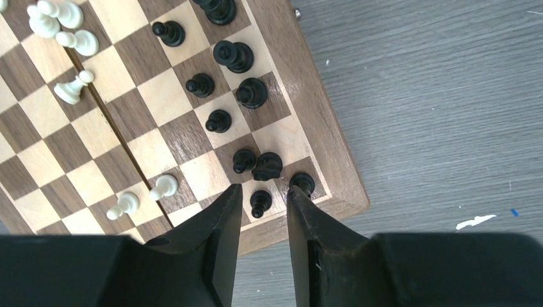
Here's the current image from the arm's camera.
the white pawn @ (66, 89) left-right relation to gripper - left
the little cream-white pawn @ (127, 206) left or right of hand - left
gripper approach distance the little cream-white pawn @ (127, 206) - 1 in
